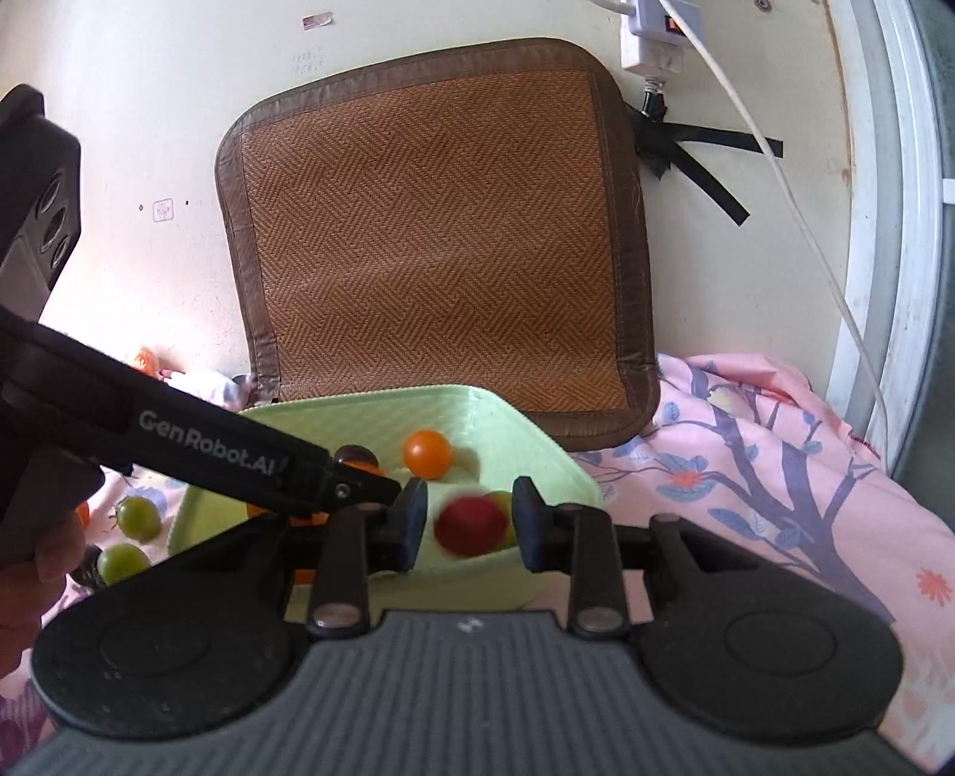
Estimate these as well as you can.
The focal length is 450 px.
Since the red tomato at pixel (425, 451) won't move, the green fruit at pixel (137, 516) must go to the right in the image to meet it.
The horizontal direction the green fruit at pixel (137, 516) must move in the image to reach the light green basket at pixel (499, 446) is right.
